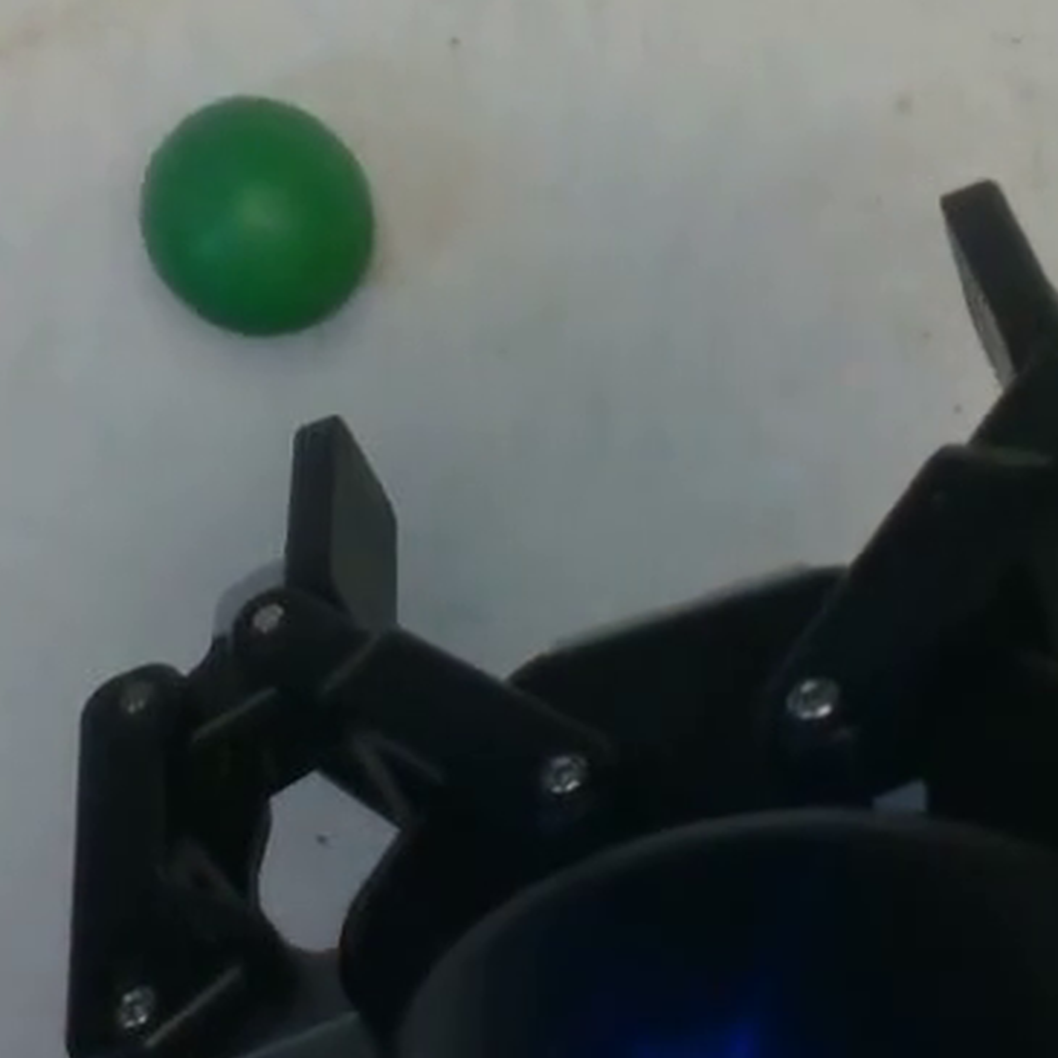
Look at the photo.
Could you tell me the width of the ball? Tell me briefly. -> Maybe 0.043 m.
